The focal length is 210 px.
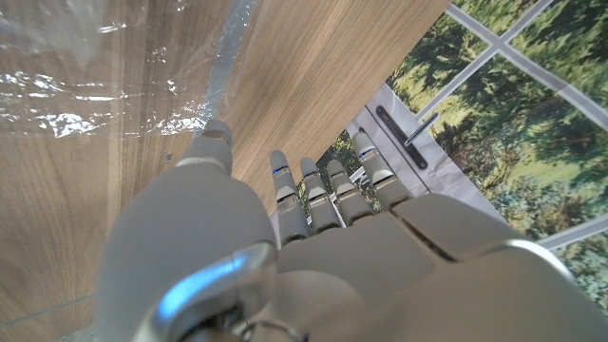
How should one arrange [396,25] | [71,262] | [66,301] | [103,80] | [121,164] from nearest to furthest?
[103,80]
[121,164]
[396,25]
[71,262]
[66,301]

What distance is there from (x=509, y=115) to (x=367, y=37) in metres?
0.191

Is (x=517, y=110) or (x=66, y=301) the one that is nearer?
(x=517, y=110)

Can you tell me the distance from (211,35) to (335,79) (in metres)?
0.173

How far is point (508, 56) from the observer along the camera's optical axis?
25.4 centimetres

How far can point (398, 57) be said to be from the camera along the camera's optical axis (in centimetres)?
32.6

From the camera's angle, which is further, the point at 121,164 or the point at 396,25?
the point at 396,25

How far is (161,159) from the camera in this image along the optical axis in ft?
0.835

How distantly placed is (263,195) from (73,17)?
36.5 centimetres

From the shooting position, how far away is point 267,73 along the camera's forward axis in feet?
0.771

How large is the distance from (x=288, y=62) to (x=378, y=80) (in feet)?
0.600

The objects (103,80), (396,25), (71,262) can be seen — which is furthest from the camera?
(71,262)

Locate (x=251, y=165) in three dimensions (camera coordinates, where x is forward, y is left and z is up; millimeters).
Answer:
(357, 81, 16)

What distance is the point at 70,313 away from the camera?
44.8 cm

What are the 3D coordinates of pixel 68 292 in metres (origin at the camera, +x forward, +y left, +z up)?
(0.383, 0.417, -0.193)

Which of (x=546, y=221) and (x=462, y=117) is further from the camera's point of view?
(x=462, y=117)

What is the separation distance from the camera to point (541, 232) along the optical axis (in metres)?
0.237

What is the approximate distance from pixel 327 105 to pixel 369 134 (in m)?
0.100

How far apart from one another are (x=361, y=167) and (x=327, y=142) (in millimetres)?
83

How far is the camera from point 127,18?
0.481 ft

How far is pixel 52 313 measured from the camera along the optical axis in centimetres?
41.4

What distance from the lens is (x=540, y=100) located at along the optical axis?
23.5 cm

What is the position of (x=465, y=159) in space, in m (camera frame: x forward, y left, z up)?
(0.282, -0.223, 0.021)
